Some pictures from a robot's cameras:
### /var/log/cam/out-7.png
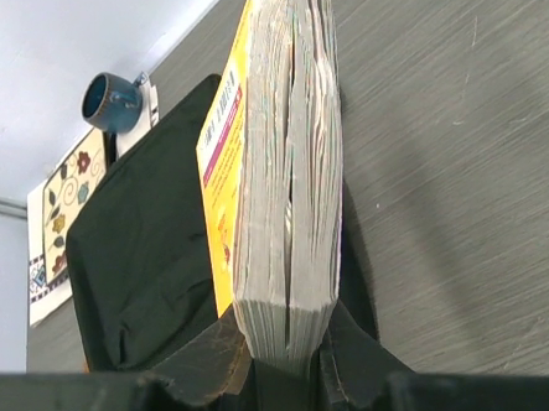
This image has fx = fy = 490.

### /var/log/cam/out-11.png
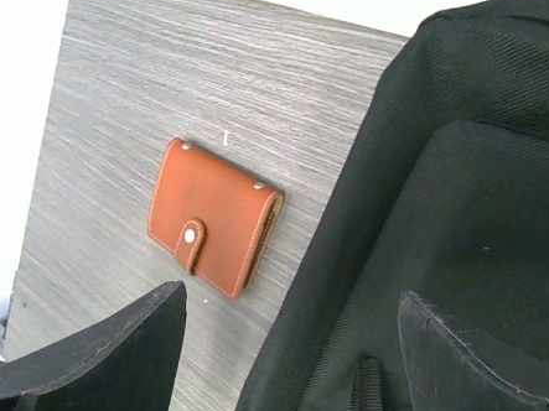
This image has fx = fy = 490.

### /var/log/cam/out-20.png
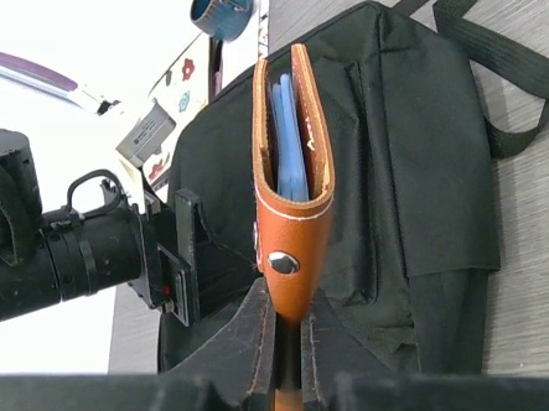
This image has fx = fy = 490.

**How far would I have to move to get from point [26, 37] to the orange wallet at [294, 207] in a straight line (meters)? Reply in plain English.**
The real-world distance between point [26, 37] and the orange wallet at [294, 207] is approximately 0.940m.

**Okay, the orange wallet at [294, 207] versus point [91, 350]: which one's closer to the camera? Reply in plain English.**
When the orange wallet at [294, 207] and point [91, 350] are compared by distance to the camera, the closer is the orange wallet at [294, 207].

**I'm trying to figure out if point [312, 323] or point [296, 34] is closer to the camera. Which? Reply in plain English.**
Between point [312, 323] and point [296, 34], the one that comes first in depth is point [312, 323].

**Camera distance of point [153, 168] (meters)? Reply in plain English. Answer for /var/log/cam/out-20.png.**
Point [153, 168] has a depth from the camera of 0.800m.

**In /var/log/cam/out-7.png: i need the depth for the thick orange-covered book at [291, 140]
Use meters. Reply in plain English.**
From the lens, the thick orange-covered book at [291, 140] is about 0.101m away.

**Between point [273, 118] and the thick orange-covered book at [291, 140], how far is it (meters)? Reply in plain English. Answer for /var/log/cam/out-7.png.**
The distance from the thick orange-covered book at [291, 140] to point [273, 118] is 0.006m.

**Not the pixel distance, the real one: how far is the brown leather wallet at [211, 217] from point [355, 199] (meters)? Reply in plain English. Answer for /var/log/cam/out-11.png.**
The vector from the brown leather wallet at [211, 217] to point [355, 199] has a length of 0.178m.

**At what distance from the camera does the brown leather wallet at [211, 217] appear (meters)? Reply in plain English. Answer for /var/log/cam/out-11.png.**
Seen from the camera, the brown leather wallet at [211, 217] lies at a depth of 0.334m.

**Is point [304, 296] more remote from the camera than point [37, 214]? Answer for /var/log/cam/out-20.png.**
No.

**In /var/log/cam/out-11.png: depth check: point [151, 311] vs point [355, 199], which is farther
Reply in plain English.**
Ranking point [151, 311] and point [355, 199] by depth, the farther comes out as point [355, 199].

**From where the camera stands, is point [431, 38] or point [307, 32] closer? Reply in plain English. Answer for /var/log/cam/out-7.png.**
For point [431, 38] versus point [307, 32], closer to the camera is point [307, 32].

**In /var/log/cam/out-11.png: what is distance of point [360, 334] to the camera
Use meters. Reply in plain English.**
Point [360, 334] lies at roughly 0.177m from the camera.

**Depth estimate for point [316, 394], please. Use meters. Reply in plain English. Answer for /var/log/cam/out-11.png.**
The distance between the lens and point [316, 394] is 0.190m.

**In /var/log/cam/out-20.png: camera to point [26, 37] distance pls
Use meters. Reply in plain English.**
Measured from the camera, point [26, 37] is 0.874m away.

